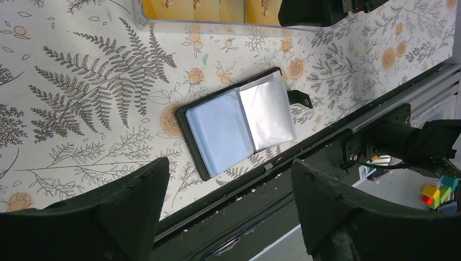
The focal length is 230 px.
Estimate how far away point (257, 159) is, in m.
0.348
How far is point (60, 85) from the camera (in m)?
0.220
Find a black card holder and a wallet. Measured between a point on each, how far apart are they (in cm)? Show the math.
Black card holder: at (298, 97), depth ≈ 33.3 cm
Wallet: at (236, 122), depth ≈ 30.7 cm
Offset in the image plane ≈ 9.7 cm
Depth offset = 33.3 − 30.7 = 2.6 cm
Total distance = √(offset in the image plane² + depth offset²) = √(9.7² + 2.6²) = 10.0 cm
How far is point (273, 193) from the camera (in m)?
0.379
